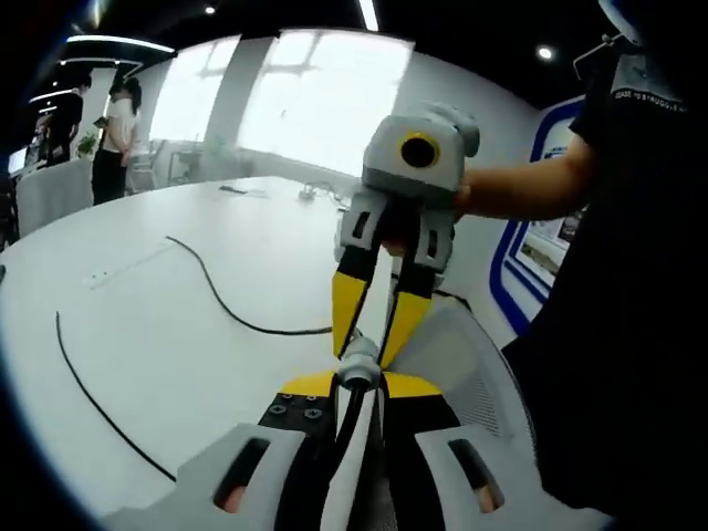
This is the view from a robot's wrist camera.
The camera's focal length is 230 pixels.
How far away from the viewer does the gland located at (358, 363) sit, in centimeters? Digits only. 11
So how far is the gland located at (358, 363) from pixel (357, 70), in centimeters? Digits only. 281
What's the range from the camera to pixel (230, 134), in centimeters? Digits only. 236
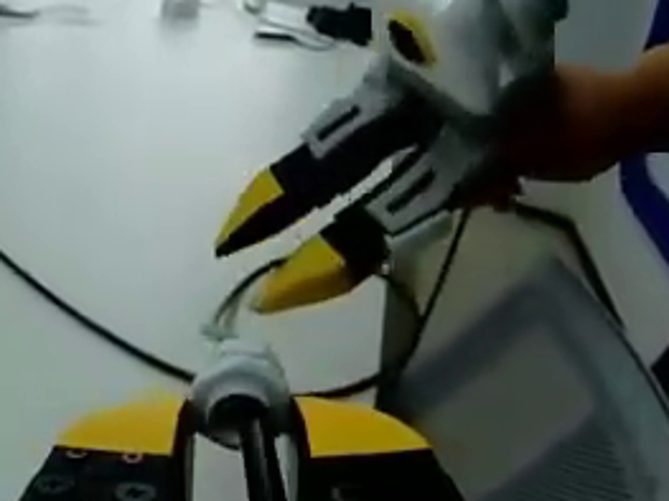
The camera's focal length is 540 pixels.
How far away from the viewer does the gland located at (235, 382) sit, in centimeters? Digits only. 12
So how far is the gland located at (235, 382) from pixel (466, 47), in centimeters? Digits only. 15
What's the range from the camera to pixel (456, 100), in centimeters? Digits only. 22
